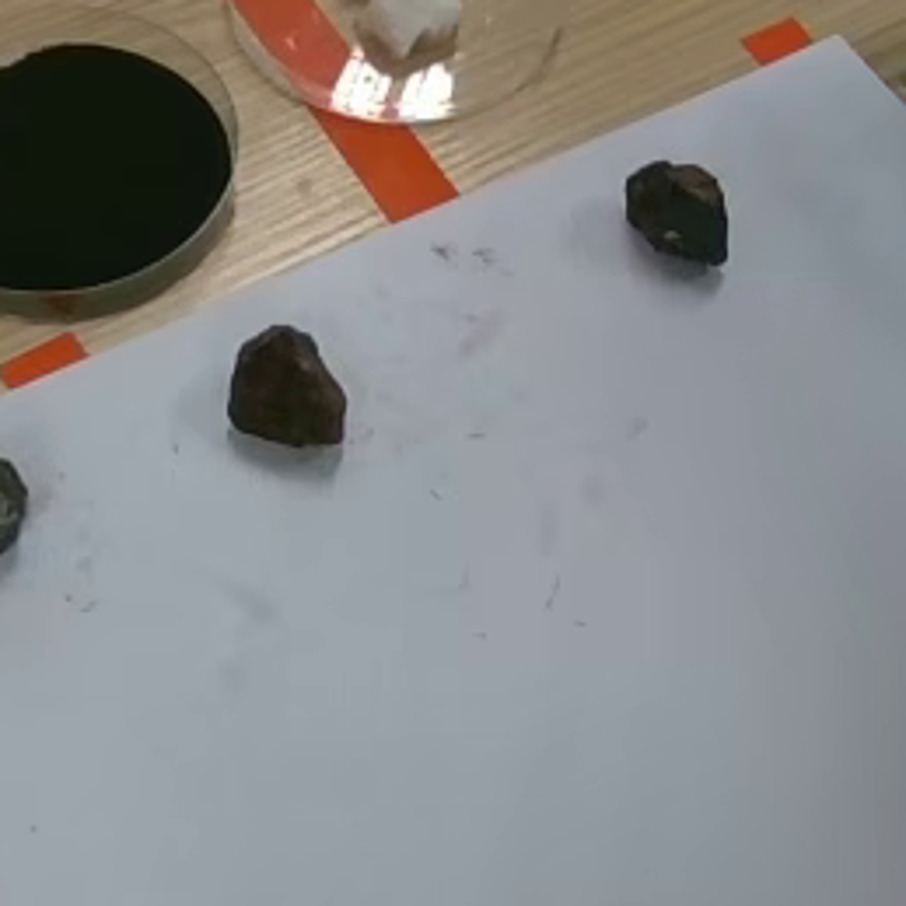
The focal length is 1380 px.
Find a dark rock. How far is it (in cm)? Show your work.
Position in the image: (285, 397)
Edge pixels: (286, 327), (286, 442)
Span in pixels = 442 − 327 = 115 px
Physical span ≈ 2.5 cm
Distance from the camera = focal length × physical span ÷ span in pixels = 1380 × 2.5 ÷ 115 = 30.0 cm
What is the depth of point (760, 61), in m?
0.374
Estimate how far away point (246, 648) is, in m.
0.289
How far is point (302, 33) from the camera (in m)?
0.372
